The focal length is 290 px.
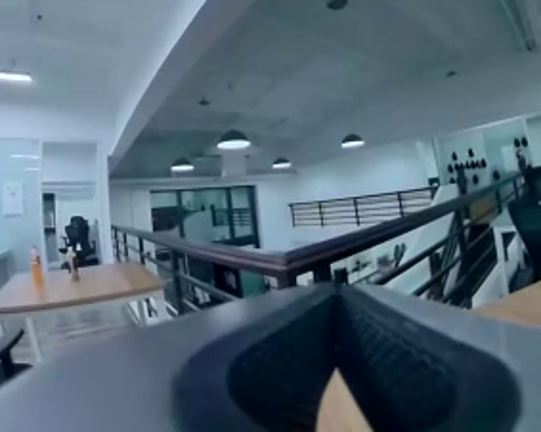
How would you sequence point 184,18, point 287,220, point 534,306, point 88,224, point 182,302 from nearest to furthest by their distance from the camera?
point 534,306
point 184,18
point 182,302
point 88,224
point 287,220

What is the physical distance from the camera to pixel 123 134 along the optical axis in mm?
3427

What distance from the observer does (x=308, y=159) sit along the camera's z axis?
7126mm

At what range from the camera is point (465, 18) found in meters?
2.943

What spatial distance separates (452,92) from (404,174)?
203.3cm

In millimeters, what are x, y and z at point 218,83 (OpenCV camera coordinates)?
(-1040, -2392, 5032)

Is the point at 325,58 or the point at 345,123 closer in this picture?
the point at 325,58

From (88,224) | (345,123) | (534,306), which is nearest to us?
(534,306)

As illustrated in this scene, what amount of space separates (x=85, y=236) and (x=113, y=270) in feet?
13.764

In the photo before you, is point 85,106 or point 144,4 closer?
point 144,4

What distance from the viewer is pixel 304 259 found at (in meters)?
0.943

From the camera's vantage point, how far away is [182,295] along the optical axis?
6.611 feet

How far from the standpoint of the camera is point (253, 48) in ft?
12.962

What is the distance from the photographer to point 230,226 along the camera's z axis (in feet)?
23.755

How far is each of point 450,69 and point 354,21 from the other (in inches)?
106.76

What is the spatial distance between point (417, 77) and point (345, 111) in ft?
6.174

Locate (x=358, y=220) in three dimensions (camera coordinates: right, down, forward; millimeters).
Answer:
(2000, 159, 6532)

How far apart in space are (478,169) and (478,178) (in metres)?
0.196

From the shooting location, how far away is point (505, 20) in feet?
9.212

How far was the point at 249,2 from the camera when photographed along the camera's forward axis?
3.776ft

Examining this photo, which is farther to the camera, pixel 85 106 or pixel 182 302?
pixel 85 106

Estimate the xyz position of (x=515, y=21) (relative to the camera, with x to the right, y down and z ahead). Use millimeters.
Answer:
(3678, -2842, 2691)

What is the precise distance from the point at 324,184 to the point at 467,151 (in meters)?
3.478
